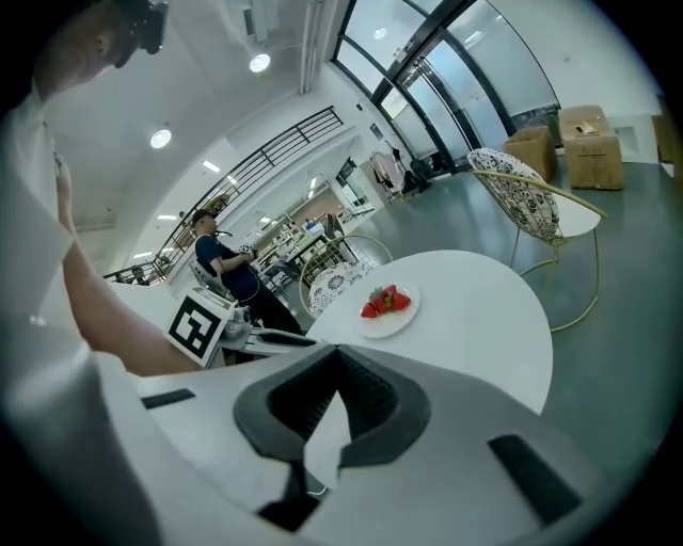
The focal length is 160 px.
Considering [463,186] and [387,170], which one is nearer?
[463,186]

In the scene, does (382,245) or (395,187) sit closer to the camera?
(382,245)

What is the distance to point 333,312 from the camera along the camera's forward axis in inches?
17.77

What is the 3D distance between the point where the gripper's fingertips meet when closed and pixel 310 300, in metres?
0.832

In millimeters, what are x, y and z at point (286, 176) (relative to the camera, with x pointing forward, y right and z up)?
(4004, -1499, 2568)

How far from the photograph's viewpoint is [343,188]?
5.239 m

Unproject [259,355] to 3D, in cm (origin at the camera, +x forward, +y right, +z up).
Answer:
(16.2, -9.3, -9.9)

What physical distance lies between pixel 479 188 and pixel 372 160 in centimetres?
289.0

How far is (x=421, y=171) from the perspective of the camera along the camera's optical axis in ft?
10.815

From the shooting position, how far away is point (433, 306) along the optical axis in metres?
0.257

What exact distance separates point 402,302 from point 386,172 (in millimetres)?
4476

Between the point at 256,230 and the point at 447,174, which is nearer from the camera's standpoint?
the point at 447,174

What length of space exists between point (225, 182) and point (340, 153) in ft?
12.023

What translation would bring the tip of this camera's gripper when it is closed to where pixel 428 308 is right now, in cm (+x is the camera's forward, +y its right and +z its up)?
(15.5, 16.2, -1.7)

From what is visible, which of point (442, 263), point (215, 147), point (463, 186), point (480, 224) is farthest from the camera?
point (215, 147)

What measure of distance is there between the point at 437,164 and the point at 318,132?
132.94 inches

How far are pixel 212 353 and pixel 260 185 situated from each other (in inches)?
191.91

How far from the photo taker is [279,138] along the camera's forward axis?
3738 mm

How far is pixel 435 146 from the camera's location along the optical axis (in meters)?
2.716

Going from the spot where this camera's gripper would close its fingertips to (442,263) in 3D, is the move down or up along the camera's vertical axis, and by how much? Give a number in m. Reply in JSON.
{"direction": "up", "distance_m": 0.065}

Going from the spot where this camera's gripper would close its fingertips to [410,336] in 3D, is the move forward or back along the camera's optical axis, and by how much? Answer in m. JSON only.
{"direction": "forward", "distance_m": 0.135}

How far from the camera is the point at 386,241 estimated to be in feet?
9.125

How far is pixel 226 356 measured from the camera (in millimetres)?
144

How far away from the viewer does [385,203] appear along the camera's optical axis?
4.691 metres

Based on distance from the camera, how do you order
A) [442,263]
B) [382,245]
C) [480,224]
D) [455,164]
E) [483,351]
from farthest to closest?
[455,164]
[480,224]
[382,245]
[442,263]
[483,351]

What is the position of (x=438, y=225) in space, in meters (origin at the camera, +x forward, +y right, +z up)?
(2.094, 1.404, 0.631)

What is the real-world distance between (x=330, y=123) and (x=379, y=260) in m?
4.690
